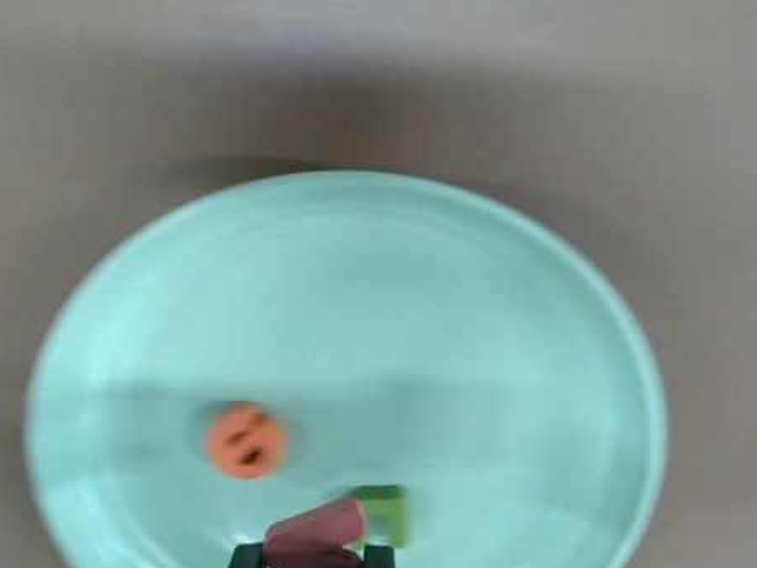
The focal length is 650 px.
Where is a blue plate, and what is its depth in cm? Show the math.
Position in the image: (435, 348)
Edges: (31, 387), (666, 425)
Size in the image = √((666 - 31)² + (425 - 387)²) = 636 px
Actual size ≈ 19.1 cm
Depth = focal length · actual size / size in the image = 650 · 19.1 / 636 = 19.5 cm
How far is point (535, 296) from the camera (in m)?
0.197
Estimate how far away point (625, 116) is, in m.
0.183
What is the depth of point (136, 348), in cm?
20.3
